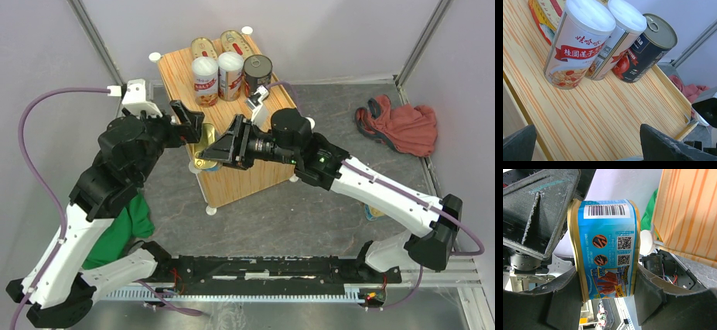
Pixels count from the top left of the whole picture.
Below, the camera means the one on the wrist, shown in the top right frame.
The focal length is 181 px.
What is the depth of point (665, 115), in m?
0.355
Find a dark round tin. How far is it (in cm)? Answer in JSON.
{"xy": [644, 46], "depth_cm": 28.6}
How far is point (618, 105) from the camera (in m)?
0.318
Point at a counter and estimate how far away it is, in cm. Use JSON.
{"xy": [577, 123], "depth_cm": 26.3}
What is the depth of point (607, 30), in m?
0.208
